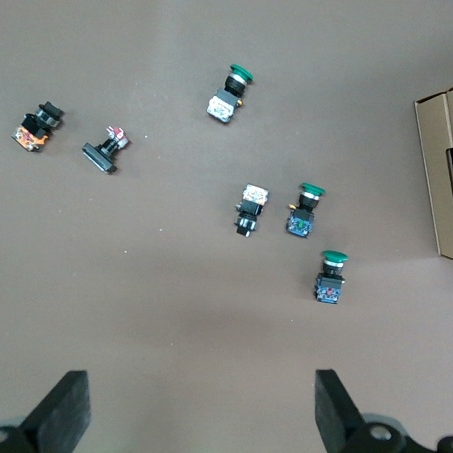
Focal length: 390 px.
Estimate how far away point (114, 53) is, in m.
0.577
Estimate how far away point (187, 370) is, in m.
0.650
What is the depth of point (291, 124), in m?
0.586
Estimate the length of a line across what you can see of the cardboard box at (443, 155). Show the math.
Physical size ≈ 24.4 cm
Edges: (440, 254), (446, 91)
Size in the image = √((446 − 440)² + (254 − 91)²) = 163 px
